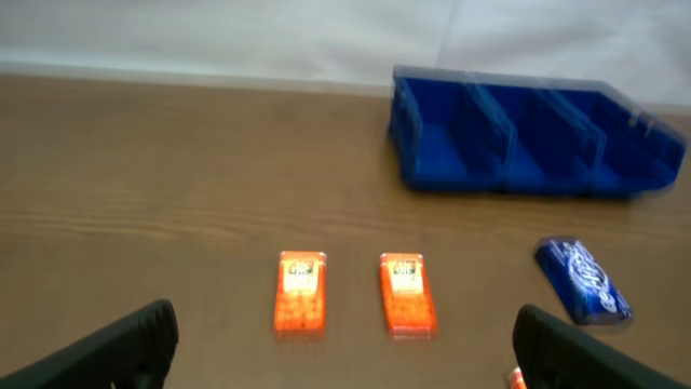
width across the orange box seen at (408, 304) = 3.8cm.
